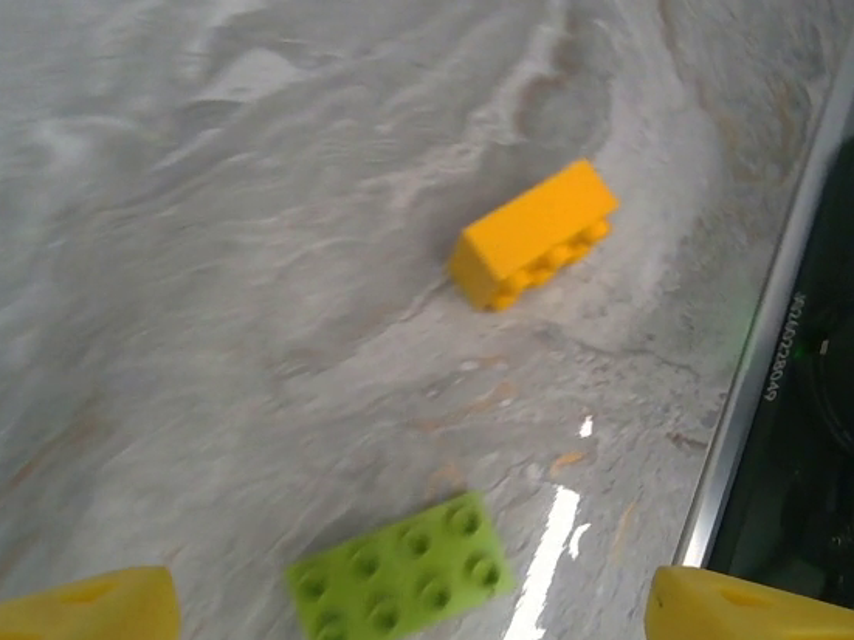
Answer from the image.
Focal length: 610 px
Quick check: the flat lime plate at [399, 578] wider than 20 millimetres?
Yes

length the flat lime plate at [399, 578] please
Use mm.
I'd put the flat lime plate at [399, 578] at 63 millimetres.

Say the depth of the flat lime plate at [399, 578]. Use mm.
Roughly 179 millimetres from the viewpoint.

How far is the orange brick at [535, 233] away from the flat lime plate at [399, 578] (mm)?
About 110 millimetres.

